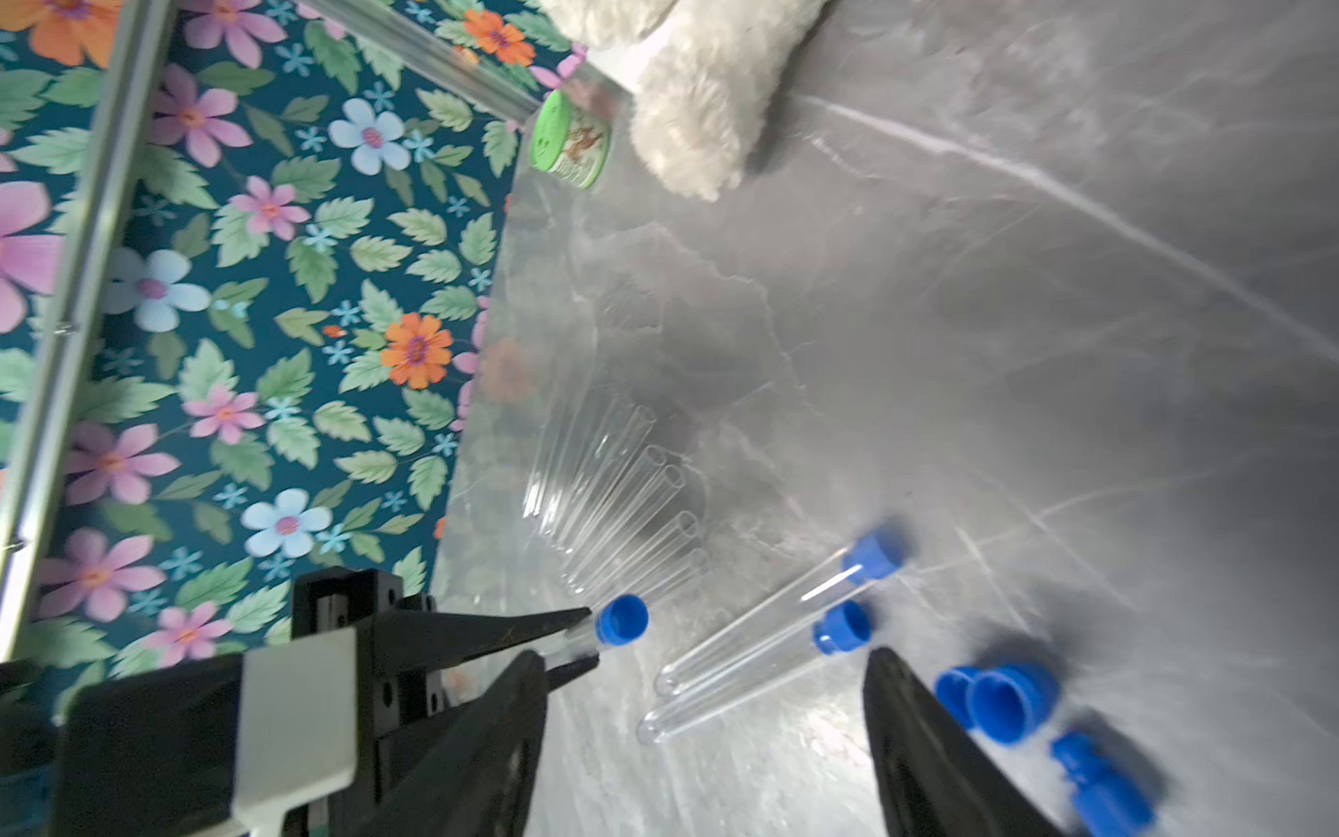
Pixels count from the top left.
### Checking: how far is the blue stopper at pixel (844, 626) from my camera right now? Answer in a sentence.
The blue stopper at pixel (844, 626) appears at a camera distance of 0.175 metres.

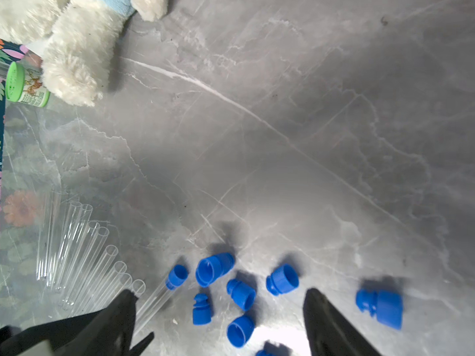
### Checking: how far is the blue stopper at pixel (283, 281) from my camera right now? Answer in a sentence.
The blue stopper at pixel (283, 281) appears at a camera distance of 0.147 metres.

